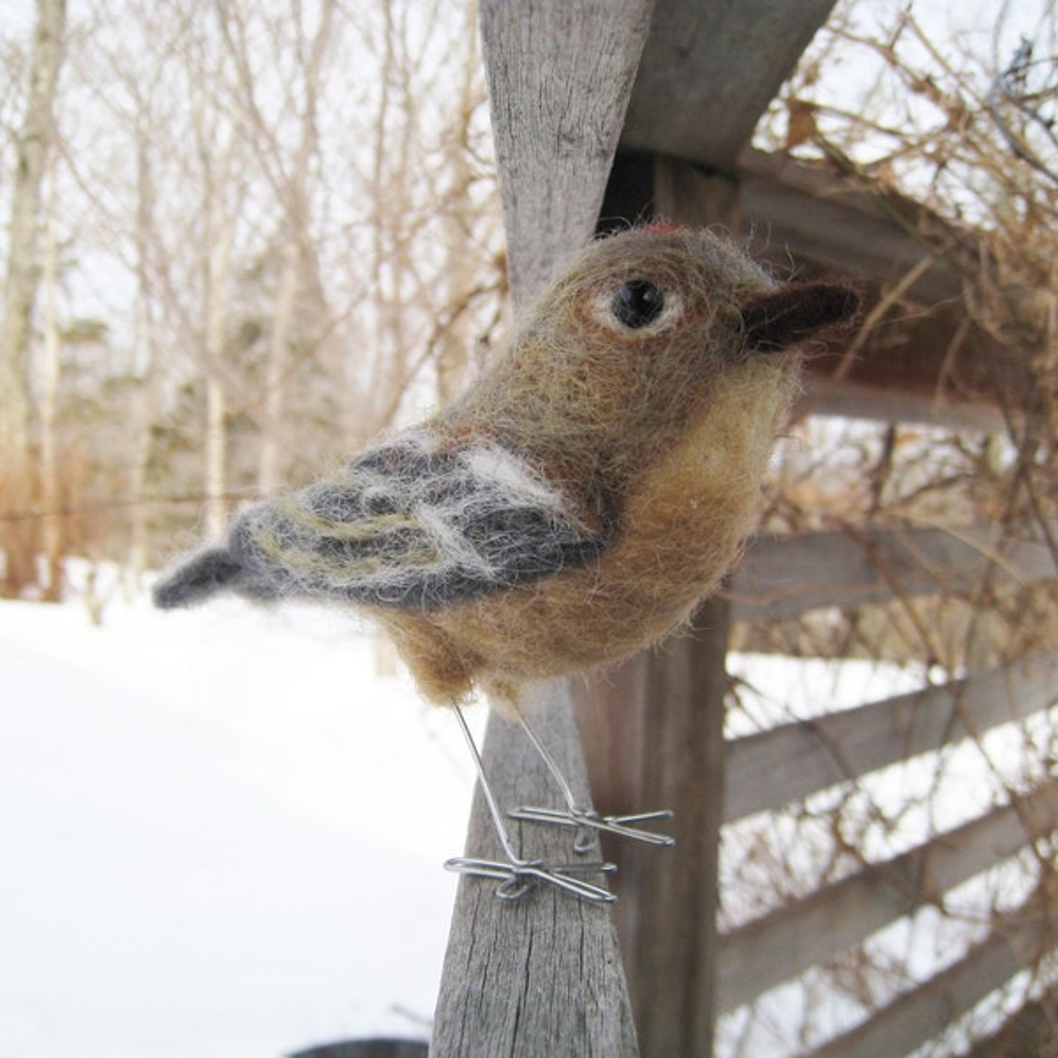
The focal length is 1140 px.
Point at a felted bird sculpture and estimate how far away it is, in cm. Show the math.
Location: (558, 480)
Endpoints: (166, 607), (838, 284)
Size in pixels = √((838 - 166)² + (607 - 284)²) = 746 px
Real size ≈ 12.0 cm
Distance from the camera = focal length · real size / size in pixels = 1140 · 12.0 / 746 = 18.3 cm
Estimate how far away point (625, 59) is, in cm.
19.7
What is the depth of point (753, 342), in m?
0.18
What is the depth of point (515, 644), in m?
0.19
